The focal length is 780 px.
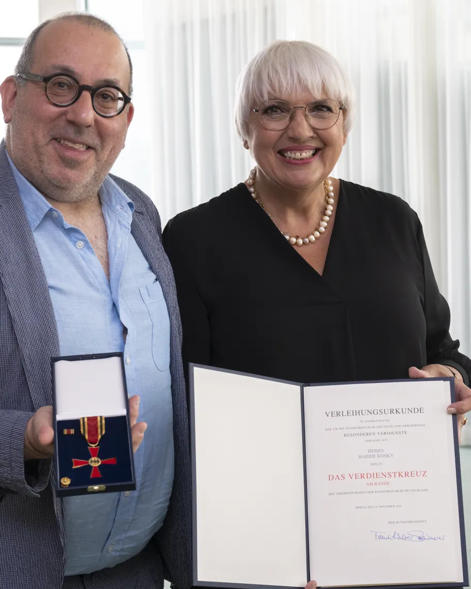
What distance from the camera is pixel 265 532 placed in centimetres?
136

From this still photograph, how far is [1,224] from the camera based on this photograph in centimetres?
135

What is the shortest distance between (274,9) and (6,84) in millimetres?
4590

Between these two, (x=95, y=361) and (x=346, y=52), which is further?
(x=346, y=52)

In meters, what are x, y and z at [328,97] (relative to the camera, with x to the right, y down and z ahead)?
(0.21, -0.45, 1.76)

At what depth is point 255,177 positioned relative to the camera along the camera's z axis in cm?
188

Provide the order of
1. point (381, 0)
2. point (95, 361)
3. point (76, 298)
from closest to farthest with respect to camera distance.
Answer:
point (95, 361) → point (76, 298) → point (381, 0)

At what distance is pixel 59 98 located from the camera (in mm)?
1436

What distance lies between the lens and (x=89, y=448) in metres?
1.12

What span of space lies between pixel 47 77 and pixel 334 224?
0.72 meters

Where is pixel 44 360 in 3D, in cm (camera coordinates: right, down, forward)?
(-32, 11, 131)

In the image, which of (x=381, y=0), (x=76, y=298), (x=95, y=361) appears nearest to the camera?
(x=95, y=361)

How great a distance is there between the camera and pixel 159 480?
1.52 meters

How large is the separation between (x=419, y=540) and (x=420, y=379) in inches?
11.2

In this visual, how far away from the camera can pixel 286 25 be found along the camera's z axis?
560cm

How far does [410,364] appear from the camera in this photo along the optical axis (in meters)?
1.71

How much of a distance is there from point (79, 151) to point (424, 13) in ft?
12.9

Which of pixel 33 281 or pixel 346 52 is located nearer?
pixel 33 281

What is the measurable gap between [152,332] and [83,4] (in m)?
5.65

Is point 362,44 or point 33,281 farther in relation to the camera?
point 362,44

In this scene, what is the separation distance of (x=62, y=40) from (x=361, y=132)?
3.93m

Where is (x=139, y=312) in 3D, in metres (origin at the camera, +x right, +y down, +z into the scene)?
(-0.18, 0.03, 1.47)

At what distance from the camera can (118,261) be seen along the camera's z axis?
1483 mm
